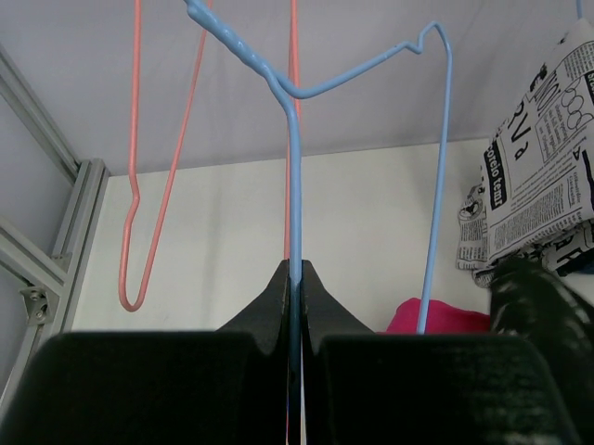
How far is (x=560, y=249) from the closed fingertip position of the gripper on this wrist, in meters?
0.40

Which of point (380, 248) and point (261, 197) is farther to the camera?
point (261, 197)

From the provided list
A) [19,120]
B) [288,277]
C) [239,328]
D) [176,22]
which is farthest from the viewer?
[19,120]

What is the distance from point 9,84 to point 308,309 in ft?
2.32

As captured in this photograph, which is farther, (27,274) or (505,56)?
(505,56)

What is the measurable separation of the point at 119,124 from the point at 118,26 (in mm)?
181

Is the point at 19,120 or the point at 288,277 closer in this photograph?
the point at 288,277

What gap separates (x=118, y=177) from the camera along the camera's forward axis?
739mm

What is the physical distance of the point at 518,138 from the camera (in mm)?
485

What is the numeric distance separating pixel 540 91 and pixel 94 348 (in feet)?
1.78

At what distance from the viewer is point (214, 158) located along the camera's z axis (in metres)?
0.74

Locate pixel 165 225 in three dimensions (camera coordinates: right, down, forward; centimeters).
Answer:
(-24.3, 0.0, 65.2)

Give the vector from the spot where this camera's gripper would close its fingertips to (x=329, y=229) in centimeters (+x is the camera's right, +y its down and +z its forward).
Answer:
(5.3, -1.1, 47.7)

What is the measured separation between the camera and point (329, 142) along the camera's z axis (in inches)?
29.39

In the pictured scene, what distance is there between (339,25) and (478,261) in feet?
1.41

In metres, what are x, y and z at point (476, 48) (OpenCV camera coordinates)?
(0.308, -0.310, 0.628)

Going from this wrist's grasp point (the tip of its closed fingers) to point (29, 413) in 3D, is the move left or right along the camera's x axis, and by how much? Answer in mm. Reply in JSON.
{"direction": "left", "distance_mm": 21}

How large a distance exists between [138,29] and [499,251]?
608mm

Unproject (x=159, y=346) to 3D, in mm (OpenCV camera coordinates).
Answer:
(-13, 11, 34)

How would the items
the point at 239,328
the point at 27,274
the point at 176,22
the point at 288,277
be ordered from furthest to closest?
1. the point at 176,22
2. the point at 27,274
3. the point at 288,277
4. the point at 239,328

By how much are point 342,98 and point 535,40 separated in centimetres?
35.0

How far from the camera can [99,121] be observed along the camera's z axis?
66.0cm

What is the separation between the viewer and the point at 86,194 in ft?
2.20

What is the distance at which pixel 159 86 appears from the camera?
2.025ft

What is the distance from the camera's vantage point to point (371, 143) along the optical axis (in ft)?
2.49

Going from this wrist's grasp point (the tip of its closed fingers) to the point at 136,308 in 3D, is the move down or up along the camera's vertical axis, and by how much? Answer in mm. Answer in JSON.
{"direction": "down", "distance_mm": 107}

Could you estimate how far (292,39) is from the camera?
22.46 inches
